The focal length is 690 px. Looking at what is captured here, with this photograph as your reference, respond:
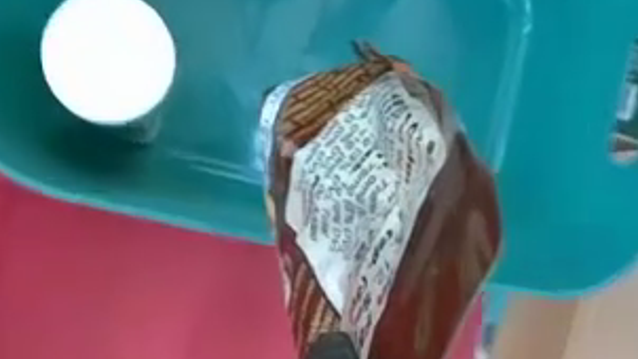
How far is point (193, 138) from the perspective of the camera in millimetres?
344

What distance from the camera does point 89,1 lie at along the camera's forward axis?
9.17 inches

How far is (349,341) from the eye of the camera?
0.328 feet

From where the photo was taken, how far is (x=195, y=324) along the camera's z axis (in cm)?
34.6

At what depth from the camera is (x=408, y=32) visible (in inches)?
14.54

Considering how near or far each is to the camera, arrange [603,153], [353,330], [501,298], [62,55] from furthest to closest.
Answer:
[501,298], [603,153], [62,55], [353,330]

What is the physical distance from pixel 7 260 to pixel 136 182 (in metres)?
0.10

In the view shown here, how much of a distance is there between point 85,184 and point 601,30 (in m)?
0.24

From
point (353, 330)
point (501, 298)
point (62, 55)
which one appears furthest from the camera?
point (501, 298)

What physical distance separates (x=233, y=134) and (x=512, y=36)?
160 millimetres

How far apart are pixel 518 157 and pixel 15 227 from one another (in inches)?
10.19

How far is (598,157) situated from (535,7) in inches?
4.01

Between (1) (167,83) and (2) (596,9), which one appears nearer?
(1) (167,83)

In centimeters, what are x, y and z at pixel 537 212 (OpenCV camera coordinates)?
(10.4, 1.6, 33.3)

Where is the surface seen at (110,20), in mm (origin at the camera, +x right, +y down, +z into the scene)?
(-71, -54, 235)

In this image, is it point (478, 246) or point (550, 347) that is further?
point (550, 347)

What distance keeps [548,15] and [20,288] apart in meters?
0.30

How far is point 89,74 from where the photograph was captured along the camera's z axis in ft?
0.76

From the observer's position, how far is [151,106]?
0.24m

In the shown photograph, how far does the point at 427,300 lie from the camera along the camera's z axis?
8.0 cm

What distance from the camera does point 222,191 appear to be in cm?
32.5

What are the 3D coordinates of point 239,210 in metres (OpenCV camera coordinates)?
(-0.033, 0.013, 0.280)

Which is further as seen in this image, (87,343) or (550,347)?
(550,347)
